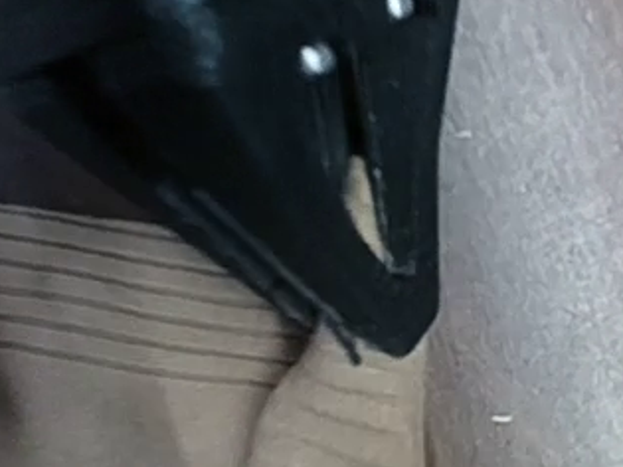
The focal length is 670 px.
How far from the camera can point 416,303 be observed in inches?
4.86

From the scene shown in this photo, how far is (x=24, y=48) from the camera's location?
3.49 inches

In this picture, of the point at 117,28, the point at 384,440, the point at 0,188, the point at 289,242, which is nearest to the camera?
the point at 117,28

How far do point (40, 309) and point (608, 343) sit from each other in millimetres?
133

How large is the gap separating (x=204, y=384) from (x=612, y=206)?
0.10 meters

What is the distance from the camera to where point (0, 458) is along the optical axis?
0.493ft

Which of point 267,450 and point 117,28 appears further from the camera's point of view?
point 267,450

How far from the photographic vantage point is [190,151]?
0.09 m

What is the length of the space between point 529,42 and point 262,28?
9.8 cm

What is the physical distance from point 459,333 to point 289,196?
0.224 ft

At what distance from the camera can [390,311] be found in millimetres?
118

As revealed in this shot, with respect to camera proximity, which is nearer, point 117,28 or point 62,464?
point 117,28

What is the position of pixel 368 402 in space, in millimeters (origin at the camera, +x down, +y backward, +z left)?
(36, -139, -12)

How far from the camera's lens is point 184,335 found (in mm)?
148

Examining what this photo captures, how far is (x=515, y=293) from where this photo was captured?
0.14m

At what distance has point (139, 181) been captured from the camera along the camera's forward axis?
0.357ft

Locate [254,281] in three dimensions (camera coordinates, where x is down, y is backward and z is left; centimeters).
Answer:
(0.9, -12.0, 1.0)

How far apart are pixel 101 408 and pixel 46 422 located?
1.6 centimetres

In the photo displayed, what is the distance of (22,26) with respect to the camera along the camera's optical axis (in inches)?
3.40

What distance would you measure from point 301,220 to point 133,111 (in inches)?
1.12

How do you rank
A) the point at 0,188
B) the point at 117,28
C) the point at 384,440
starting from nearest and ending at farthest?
the point at 117,28, the point at 384,440, the point at 0,188

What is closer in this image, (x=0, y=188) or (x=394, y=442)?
(x=394, y=442)

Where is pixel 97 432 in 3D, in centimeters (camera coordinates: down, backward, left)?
(4.7, -14.8, 5.1)
